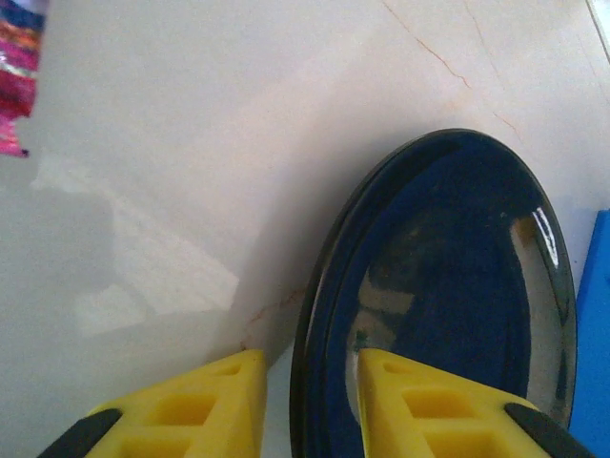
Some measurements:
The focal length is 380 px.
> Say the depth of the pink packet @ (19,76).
Its depth is about 48 mm.
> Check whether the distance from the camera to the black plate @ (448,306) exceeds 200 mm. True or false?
False.
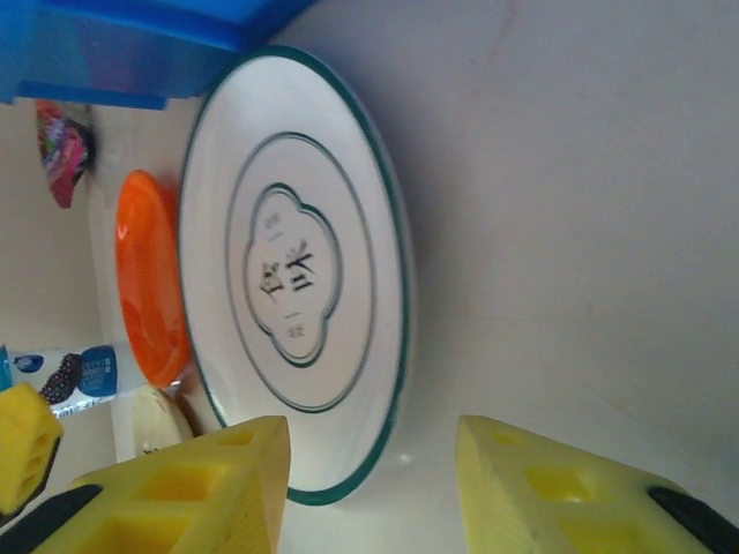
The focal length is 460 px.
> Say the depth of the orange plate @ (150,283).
Its depth is about 345 mm.
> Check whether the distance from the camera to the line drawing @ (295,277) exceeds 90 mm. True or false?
True.
